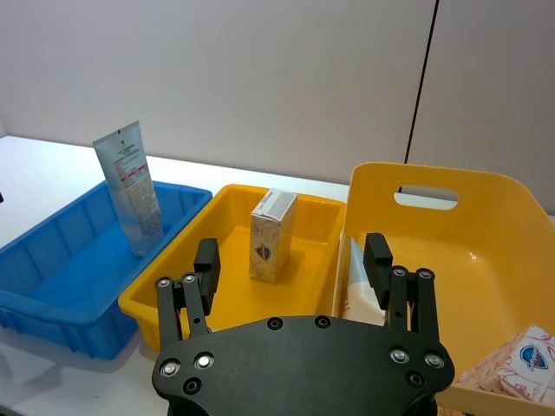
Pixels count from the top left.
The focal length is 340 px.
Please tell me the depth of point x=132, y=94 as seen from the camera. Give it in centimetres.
66.2
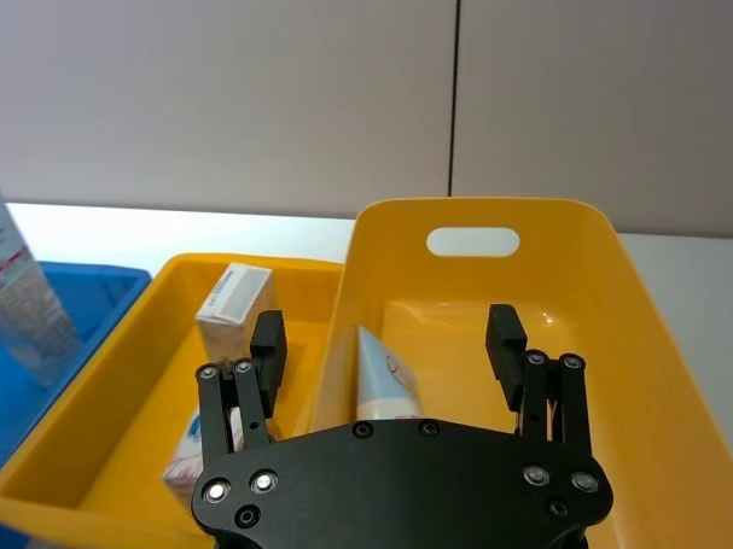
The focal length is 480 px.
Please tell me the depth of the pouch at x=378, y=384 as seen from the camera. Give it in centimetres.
33.7
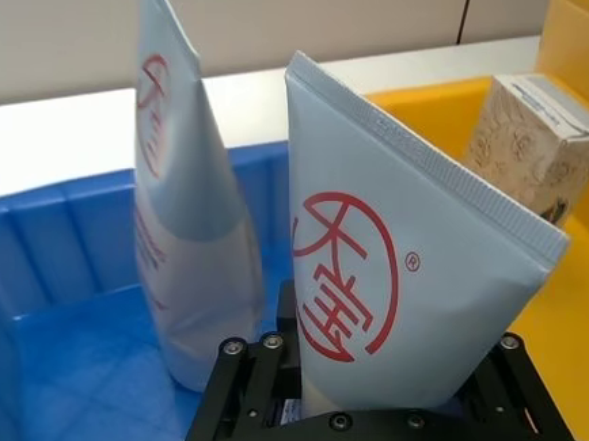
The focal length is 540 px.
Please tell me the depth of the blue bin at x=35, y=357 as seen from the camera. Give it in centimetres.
26.4
